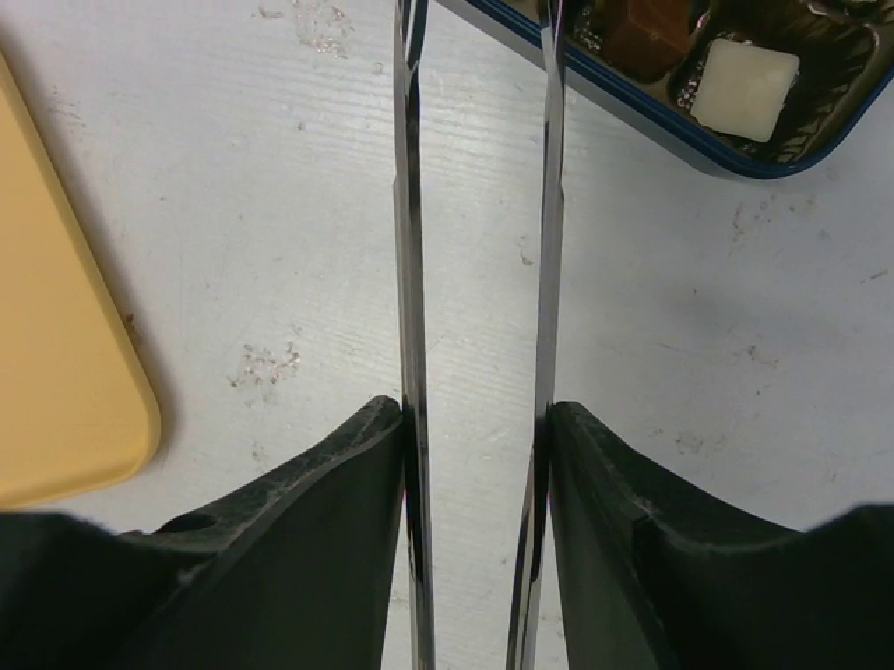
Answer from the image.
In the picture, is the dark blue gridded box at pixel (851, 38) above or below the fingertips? above
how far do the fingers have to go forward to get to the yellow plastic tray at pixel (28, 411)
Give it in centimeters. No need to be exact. approximately 8 cm
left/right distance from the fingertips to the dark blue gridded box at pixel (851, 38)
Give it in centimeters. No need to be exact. right: 10 cm
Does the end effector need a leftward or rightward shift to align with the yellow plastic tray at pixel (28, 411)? left
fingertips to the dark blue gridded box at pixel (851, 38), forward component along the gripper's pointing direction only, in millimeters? approximately 86 mm
